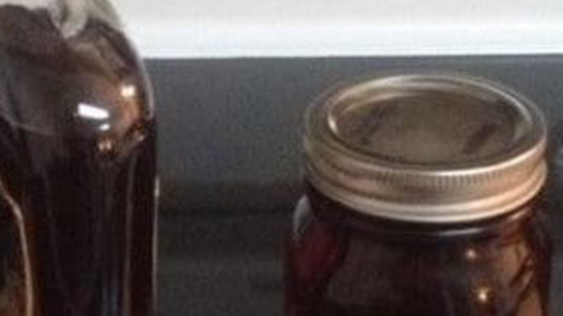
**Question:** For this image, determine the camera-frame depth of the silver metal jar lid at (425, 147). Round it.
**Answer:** 0.76 metres

